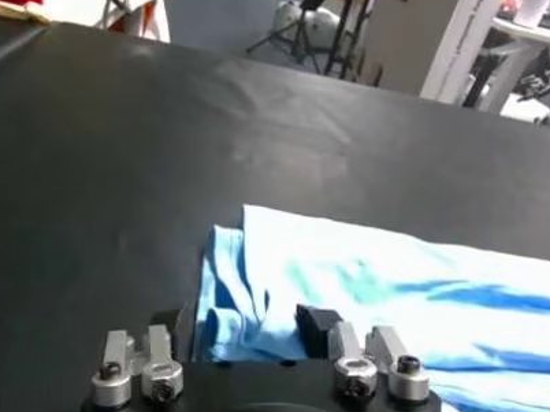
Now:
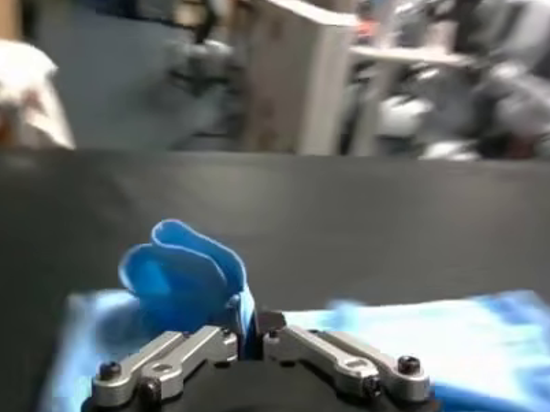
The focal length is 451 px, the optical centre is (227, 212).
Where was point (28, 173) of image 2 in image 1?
[146, 58]
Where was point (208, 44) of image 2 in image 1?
[319, 11]
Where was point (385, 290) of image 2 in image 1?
[528, 241]
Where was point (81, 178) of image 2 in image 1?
[199, 73]
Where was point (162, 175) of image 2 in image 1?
[281, 87]
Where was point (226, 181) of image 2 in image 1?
[349, 105]
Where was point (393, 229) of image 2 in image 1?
[538, 186]
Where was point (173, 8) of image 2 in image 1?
out of view
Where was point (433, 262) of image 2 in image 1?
out of view
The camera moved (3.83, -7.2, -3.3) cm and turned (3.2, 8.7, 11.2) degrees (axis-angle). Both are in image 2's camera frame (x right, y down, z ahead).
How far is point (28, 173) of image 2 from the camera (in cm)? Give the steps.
Match in image 1: (146, 58)
Lens distortion: small
With the camera's turn undone = (146, 58) rotated by (-3.2, -8.7, -11.2) degrees = (48, 105)
Parallax in y = 105 - 173 = -68 px
Pixels from centre = 105 - 212 = -107 px
Depth = (focal length * move down - pixels from centre * move ahead) / parallax = (451 * (-7.2) - (-107) * (-3.3)) / (-68) = (-3247.2 - 353.1) / (-68) = -3600.3 / (-68) = 52.9 cm
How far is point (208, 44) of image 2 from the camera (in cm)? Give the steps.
Match in image 1: (319, 11)
Lens distortion: small
With the camera's turn undone = (319, 11) rotated by (-3.2, -8.7, -11.2) degrees = (212, 36)
Parallax in y = 36 - 44 = -8 px, too small to triangulate
Depth ~ 370.7 cm
